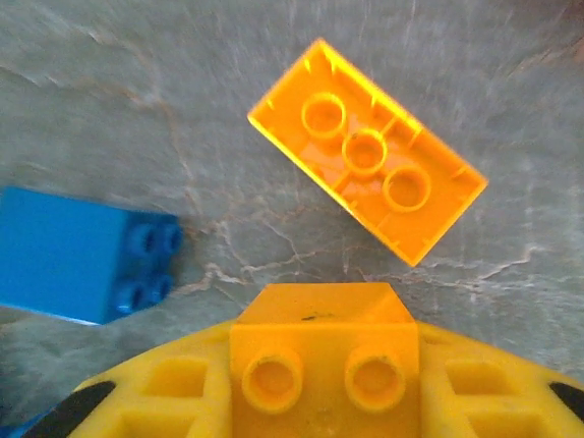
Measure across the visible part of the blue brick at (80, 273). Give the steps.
Actual size ≈ 3.2 cm
Opposite edges: (73, 320), (93, 202)
Apparent size = √((93 - 73)² + (320 - 202)²) = 120 px
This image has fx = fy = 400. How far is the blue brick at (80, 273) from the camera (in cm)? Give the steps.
Depth = focal length · actual size / apparent size = 400 · 3.2 / 120 = 10.7 cm
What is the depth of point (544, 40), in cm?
13.5
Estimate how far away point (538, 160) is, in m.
0.131
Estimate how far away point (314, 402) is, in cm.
6.6
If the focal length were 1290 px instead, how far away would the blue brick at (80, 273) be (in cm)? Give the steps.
Depth = focal length · actual size / apparent size = 1290 · 3.2 / 120 = 34.4 cm
